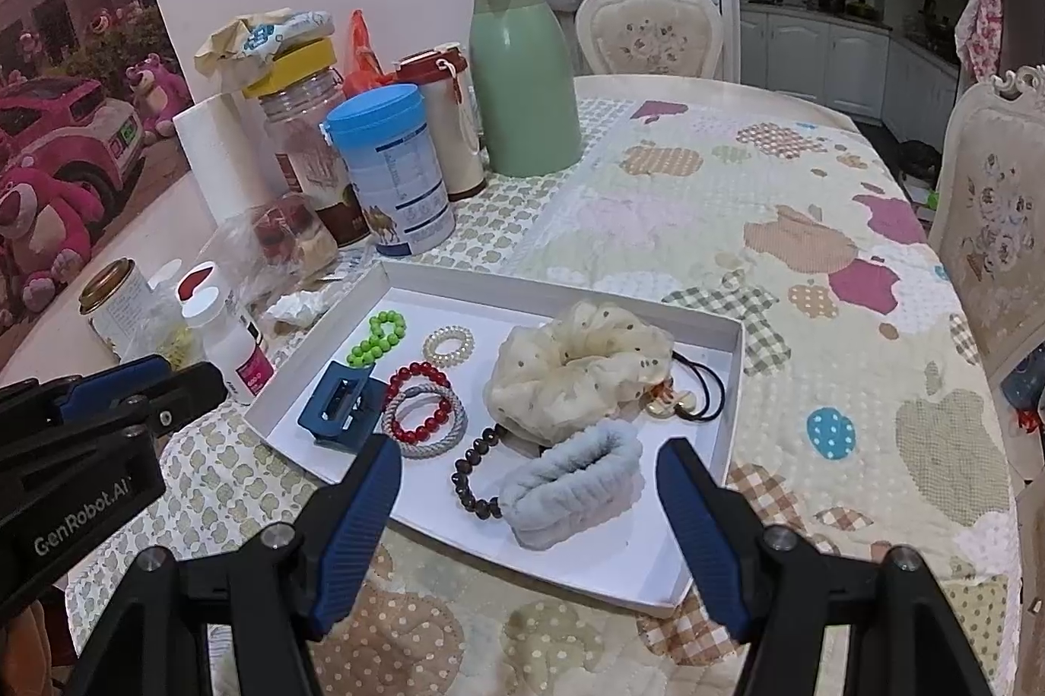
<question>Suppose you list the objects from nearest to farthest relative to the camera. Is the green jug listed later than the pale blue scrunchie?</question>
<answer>Yes</answer>
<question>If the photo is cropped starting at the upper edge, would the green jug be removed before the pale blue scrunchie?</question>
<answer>Yes</answer>
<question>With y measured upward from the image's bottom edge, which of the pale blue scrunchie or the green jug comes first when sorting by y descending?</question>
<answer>The green jug</answer>
